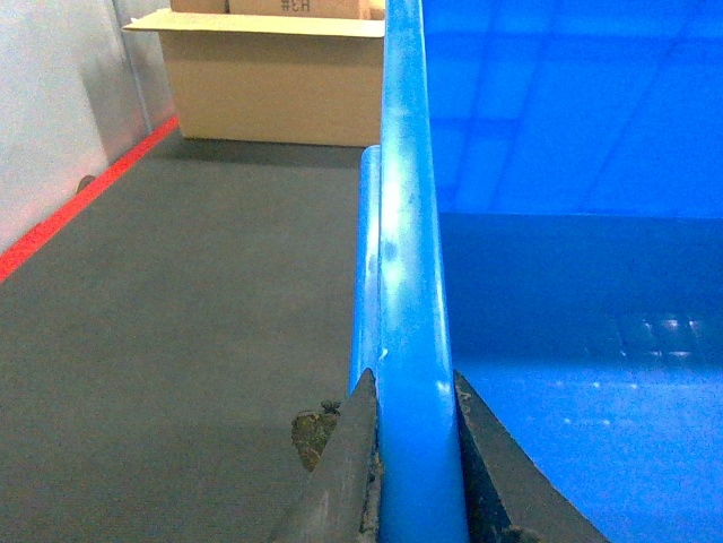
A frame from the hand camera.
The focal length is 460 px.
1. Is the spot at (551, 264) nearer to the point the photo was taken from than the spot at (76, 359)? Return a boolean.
true
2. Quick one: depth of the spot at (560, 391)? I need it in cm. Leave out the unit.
26
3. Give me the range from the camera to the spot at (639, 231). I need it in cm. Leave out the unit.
31
